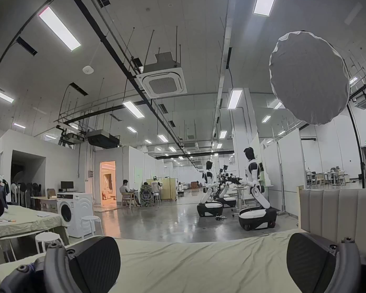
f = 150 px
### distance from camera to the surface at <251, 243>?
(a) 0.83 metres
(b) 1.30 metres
a

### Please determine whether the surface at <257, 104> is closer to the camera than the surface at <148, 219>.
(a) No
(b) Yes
a

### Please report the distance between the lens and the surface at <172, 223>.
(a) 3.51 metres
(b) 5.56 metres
a

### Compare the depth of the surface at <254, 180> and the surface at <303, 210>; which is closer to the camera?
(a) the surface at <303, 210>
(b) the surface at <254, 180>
a

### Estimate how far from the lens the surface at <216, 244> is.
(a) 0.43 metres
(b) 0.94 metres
b

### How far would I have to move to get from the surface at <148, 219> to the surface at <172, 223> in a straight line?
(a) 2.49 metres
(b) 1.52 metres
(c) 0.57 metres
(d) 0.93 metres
d

